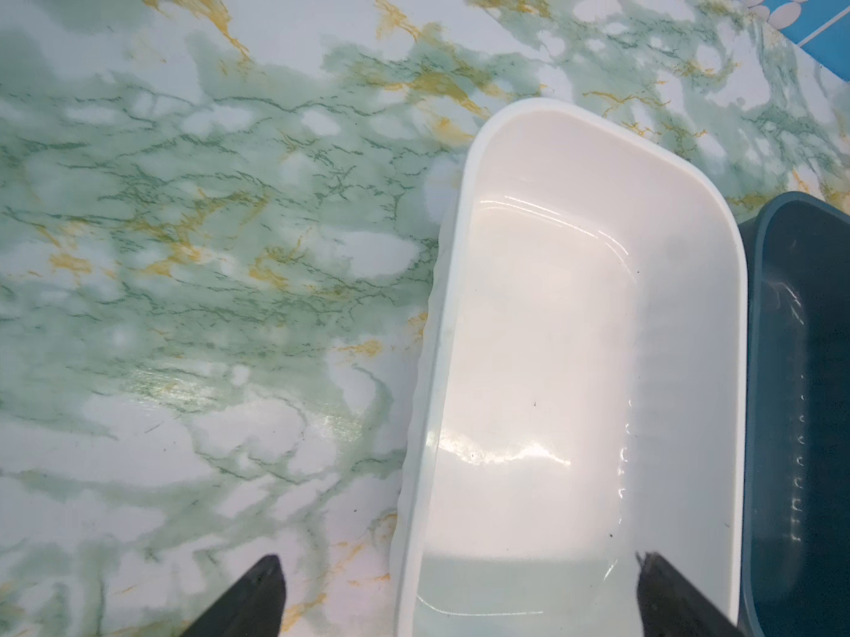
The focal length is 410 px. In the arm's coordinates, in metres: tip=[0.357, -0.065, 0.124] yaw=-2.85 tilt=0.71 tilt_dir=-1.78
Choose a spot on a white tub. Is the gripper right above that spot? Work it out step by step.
White tub: at (574, 462)
Spot straight below the gripper: (397, 522)
Error right in the picture: about 0.121 m
Error up in the picture: about 0.006 m
Picture right, in the arm's axes = (cos(yaw), sin(yaw)) = (cos(-2.85), sin(-2.85)) = (-0.958, -0.287)
Picture up, in the arm's axes = (-sin(yaw), cos(yaw)) = (0.287, -0.958)
Move = error right * picture right + error up * picture up = 0.121 * (-0.958, -0.287) + 0.006 * (0.287, -0.958) = (-0.114, -0.040) m
Goal = tip + move = (0.357, -0.065) + (-0.114, -0.040) = (0.243, -0.105) m
Distance to move = sqrt((-0.114)^2 + (-0.040)^2) = 0.121 m
Lined up (within 0.02 m)? 0.121 >= 0.02, so no
